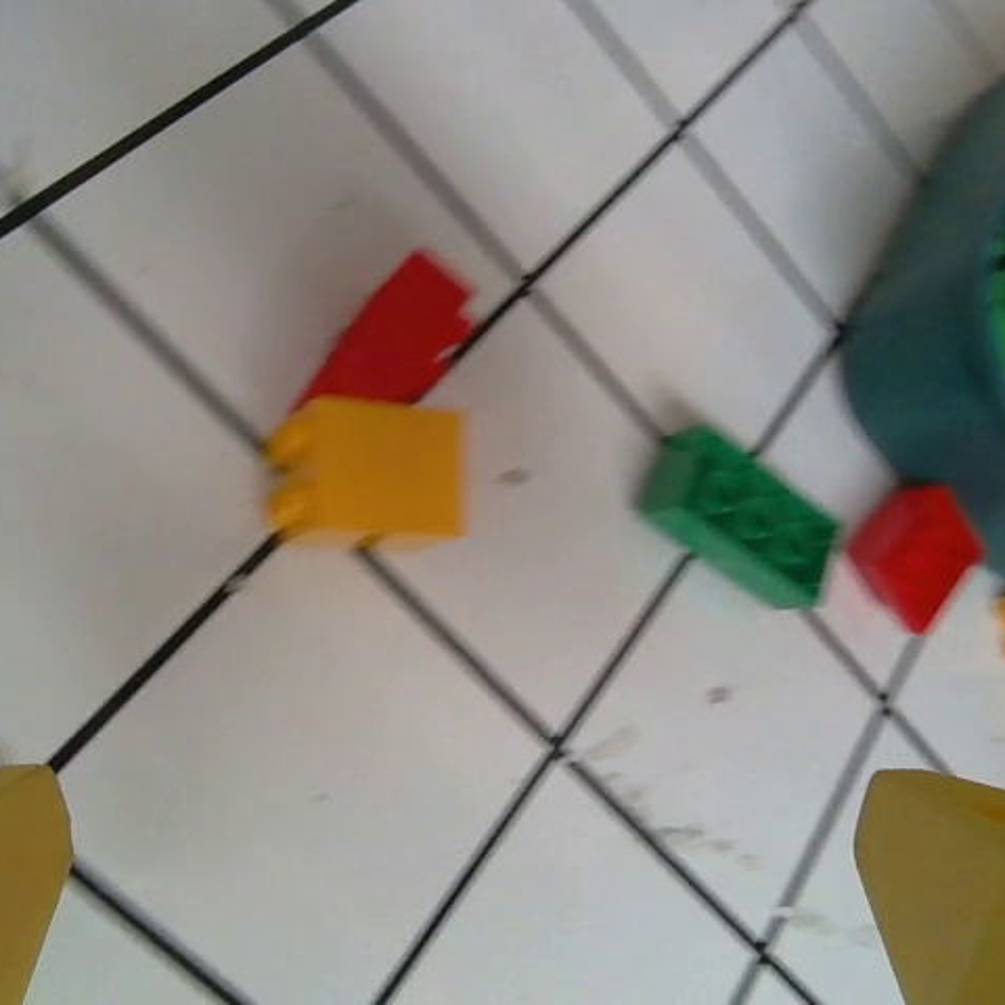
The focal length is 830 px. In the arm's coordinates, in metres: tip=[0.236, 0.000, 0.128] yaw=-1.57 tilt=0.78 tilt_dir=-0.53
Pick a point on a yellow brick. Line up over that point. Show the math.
Yellow brick: at (373, 470)
Going straight down, the gripper lands at: (231, 733)
Offset right in the picture ~ 0.023 m
Offset up in the picture ~ 0.062 m
Picture right, in the arm's axes = (cos(yaw), sin(yaw)) = (cos(-1.57), sin(-1.57)) = (0.001, -1.000)
Picture up, in the arm's axes = (-sin(yaw), cos(yaw)) = (1.000, 0.001)
Move = offset right * picture right + offset up * picture up = 0.023 * (0.001, -1.000) + 0.062 * (1.000, 0.001) = (0.062, -0.023) m
Target = tip + move = (0.236, 0.000) + (0.062, -0.023) = (0.298, -0.023) m
Distance to move = sqrt(0.062**2 + (-0.023)**2) = 0.066 m
Already lined up (within 0.02 m)? 0.066 >= 0.02, so no
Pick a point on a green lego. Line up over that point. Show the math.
Green lego: at (708, 493)
Going straight down, the gripper lands at: (231, 733)
Offset right in the picture ~ 0.134 m
Offset up in the picture ~ 0.069 m
Picture right, in the arm's axes = (cos(yaw), sin(yaw)) = (cos(-1.57), sin(-1.57)) = (0.001, -1.000)
Picture up, in the arm's axes = (-sin(yaw), cos(yaw)) = (1.000, 0.001)
Move = offset right * picture right + offset up * picture up = 0.134 * (0.001, -1.000) + 0.069 * (1.000, 0.001) = (0.069, -0.134) m
Target = tip + move = (0.236, 0.000) + (0.069, -0.134) = (0.305, -0.134) m
Distance to move = sqrt(0.069**2 + (-0.134)**2) = 0.151 m
Already lined up (within 0.02 m)? 0.151 >= 0.02, so no
